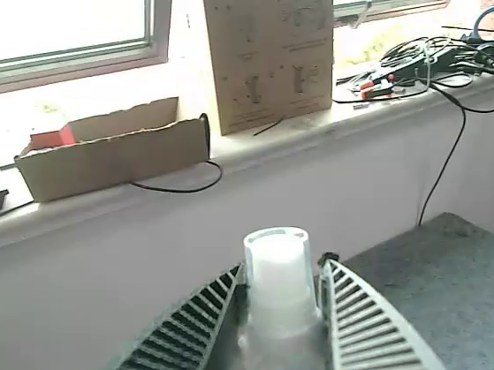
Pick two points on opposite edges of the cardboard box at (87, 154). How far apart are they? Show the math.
Actual span ≈ 17.5 cm
Edges: (20, 171), (204, 126)
Span in pixels = √((204 − 20)² + (171 − 126)²) = 189 px
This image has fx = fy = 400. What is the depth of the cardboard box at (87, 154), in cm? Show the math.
Distance = focal length × actual span / span in pixels = 400 × 17.5 / 189 = 37.0 cm
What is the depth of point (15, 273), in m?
0.427
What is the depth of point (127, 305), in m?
0.509
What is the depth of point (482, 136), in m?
0.741
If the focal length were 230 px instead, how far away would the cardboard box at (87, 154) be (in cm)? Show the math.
Distance = focal length × actual span / span in pixels = 230 × 17.5 / 189 = 21.3 cm
